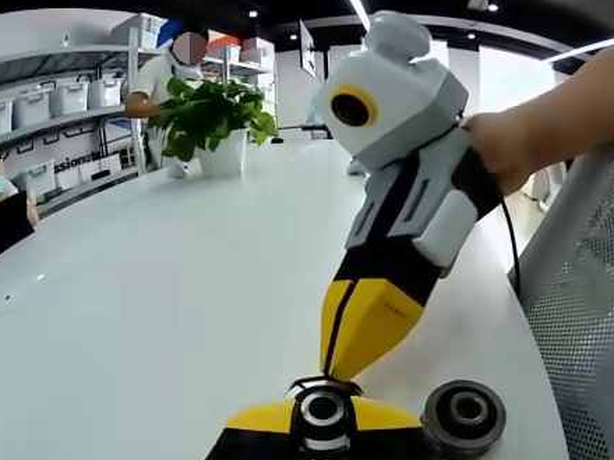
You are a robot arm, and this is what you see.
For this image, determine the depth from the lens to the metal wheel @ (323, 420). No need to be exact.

Looks like 4 in.

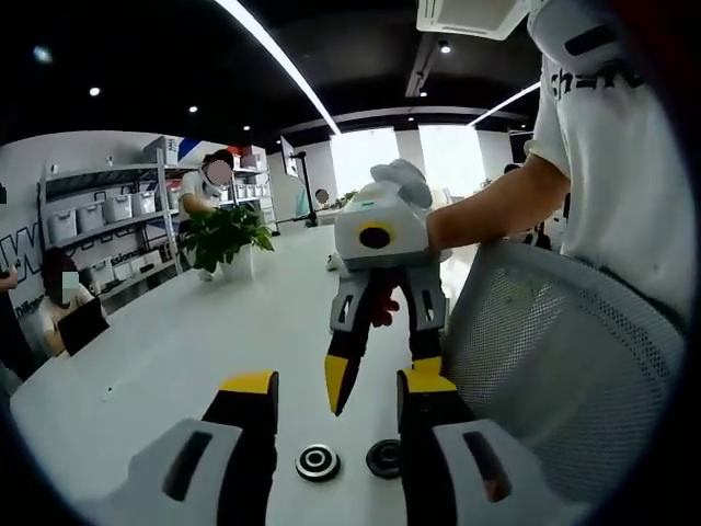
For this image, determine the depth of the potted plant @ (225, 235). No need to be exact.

Looks like 29 in.

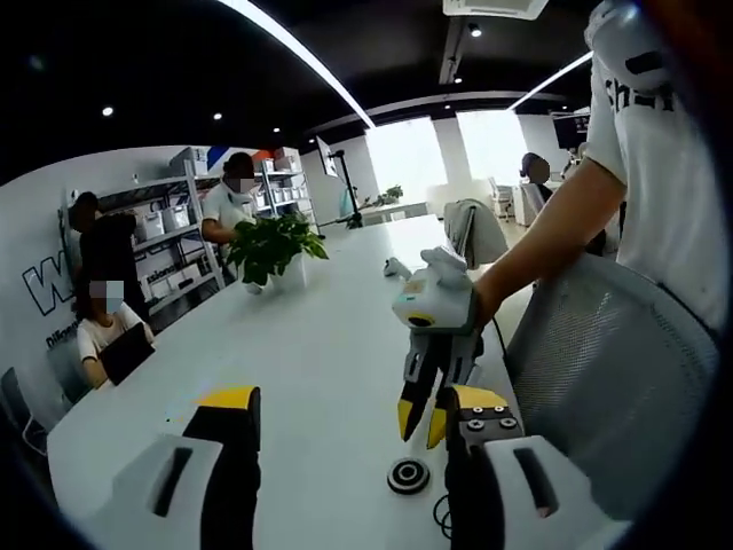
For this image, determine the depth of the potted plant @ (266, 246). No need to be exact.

Looks like 30 in.

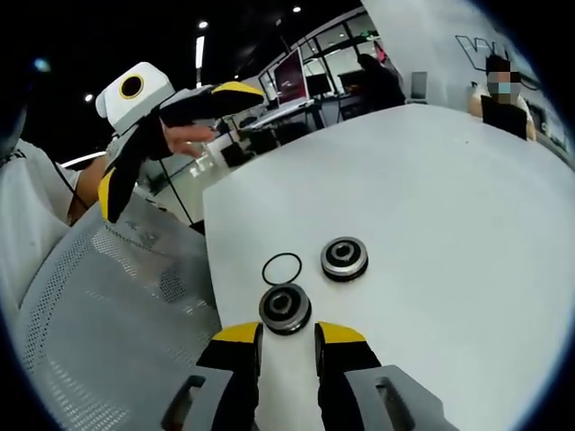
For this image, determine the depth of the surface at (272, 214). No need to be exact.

Looks like 11 in.

